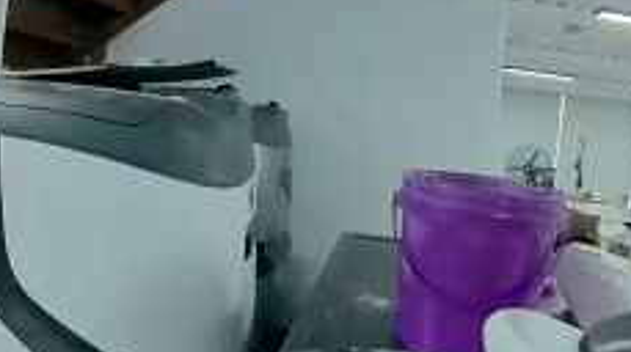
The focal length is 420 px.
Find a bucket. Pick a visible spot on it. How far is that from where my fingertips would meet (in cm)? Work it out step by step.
Where the fingertips would meet: pixel (366, 337), depth ≈ 11.0 cm
Bucket: pixel (480, 243), depth ≈ 33.2 cm
Forward = object depth - fingertip depth = 33.2 - 11.0 = 22.2 cm
Right of the fingertips ≈ 11.1 cm
Down from the fingertips ≈ 2.7 cm
Total distance = √(forward² + right² + down²) = √(22.2² + 11.1² + 2.7²) = 25.0 cm
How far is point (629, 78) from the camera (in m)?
4.058
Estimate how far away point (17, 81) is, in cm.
46.6
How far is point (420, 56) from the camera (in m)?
1.627
